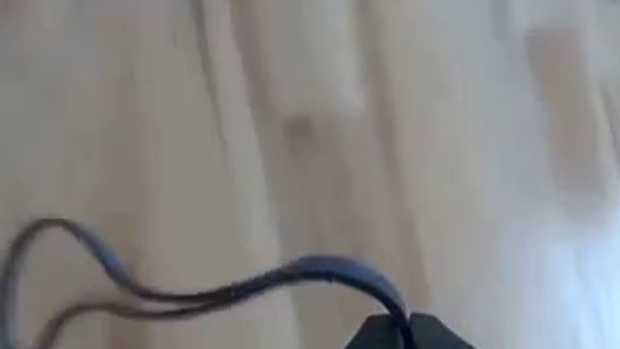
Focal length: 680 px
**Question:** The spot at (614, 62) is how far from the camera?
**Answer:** ~32 centimeters

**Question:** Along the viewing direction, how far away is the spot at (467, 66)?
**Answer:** ~27 centimeters

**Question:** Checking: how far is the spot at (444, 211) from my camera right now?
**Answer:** ~24 centimeters

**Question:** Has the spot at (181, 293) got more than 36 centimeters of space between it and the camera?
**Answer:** No

